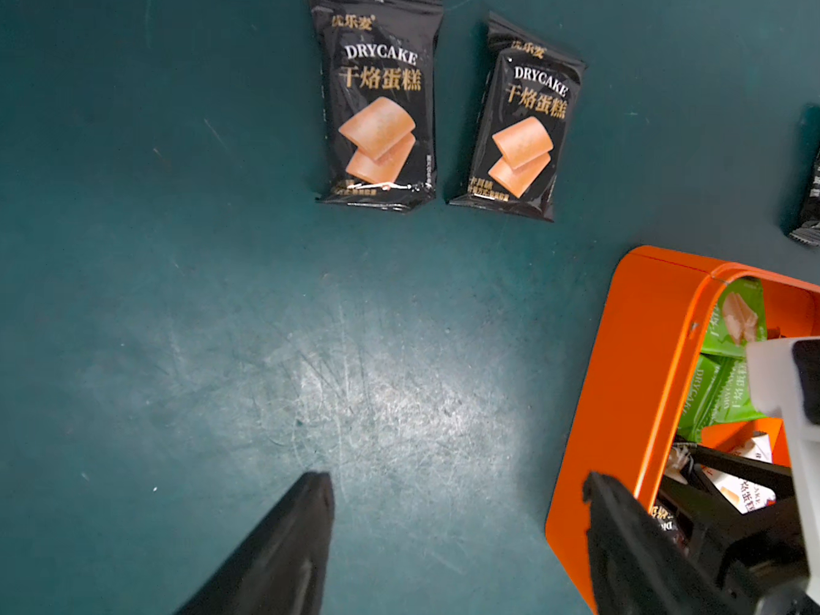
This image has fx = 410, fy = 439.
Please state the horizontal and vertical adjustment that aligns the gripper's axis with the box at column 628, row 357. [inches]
right by 3.3in, then down by 1.6in
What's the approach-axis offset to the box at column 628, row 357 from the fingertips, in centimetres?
about 10.2cm
